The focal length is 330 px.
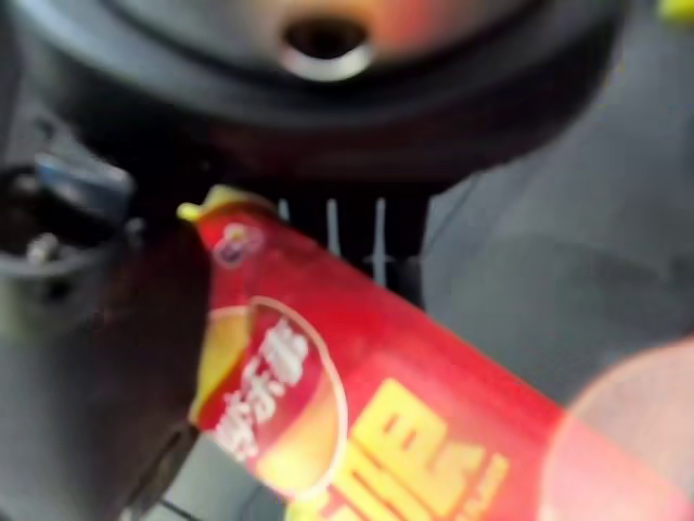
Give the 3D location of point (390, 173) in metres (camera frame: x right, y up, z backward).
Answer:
(0.009, 0.020, -0.065)

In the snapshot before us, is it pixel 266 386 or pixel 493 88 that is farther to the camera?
pixel 266 386

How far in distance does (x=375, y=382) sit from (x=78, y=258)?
6.2 cm

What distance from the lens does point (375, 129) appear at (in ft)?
0.171

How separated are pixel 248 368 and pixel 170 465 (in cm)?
3.4

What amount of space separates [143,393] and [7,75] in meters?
0.079

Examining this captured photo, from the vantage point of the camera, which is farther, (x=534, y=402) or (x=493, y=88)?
(x=534, y=402)

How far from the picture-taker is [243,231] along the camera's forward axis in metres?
0.087

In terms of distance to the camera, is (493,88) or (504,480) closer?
(493,88)

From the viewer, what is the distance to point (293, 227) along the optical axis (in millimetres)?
95

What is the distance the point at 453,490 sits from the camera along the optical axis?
7.0 cm

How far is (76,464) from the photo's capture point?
66 mm

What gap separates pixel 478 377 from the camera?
78 millimetres

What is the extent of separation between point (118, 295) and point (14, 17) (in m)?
0.043

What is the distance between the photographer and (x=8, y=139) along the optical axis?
7.1 cm

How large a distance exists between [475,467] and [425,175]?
0.063m

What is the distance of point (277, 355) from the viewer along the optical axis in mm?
80

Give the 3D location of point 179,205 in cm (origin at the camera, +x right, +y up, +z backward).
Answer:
(-3.4, 1.3, -6.7)

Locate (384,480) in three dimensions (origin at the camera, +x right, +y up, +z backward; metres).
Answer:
(0.008, -0.046, -0.073)

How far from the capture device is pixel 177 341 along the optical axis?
7.3 centimetres

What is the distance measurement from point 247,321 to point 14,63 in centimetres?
7.7
